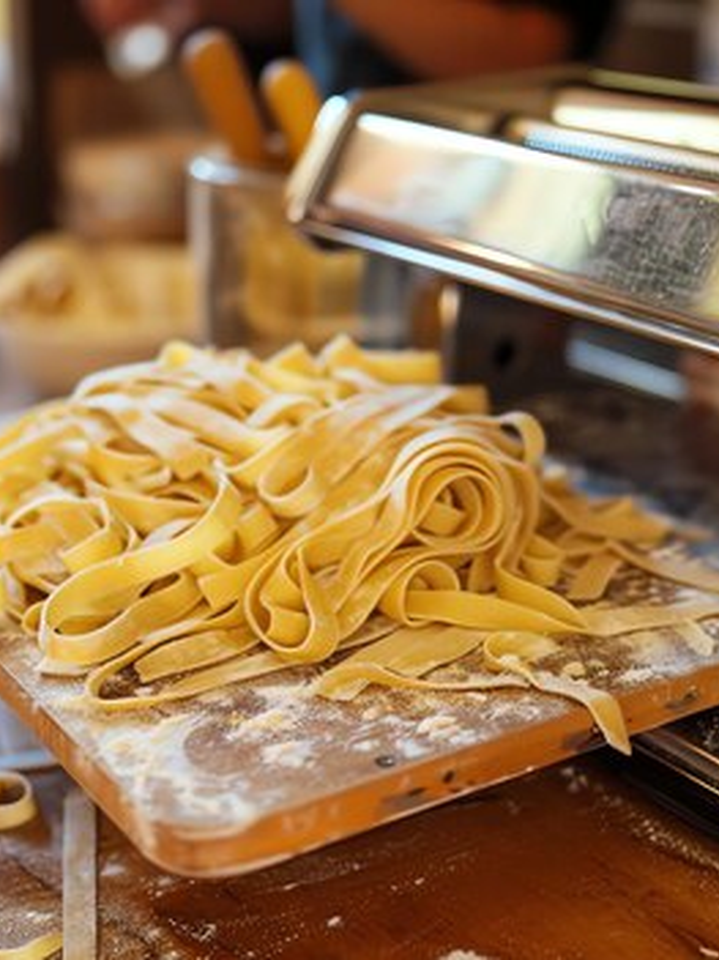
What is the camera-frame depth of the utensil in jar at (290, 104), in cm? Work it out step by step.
Edges: (269, 64), (304, 149)
Physical size across the line of sight ~ 7.7 cm
Size in pixels = sqrt((304 - 269)**2 + (149 - 64)**2) = 92 px
Focal length ~ 1580 px
Distance from the camera = focal length * physical size / size in pixels = 1580 * 7.7 / 92 = 132.2 cm
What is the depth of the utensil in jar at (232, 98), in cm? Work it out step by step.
Edges: (202, 29), (255, 167)
Physical size across the line of sight ~ 12.8 cm
Size in pixels = sqrt((255 - 202)**2 + (167 - 29)**2) = 148 px
Distance from the camera = focal length * physical size / size in pixels = 1580 * 12.8 / 148 = 136.6 cm
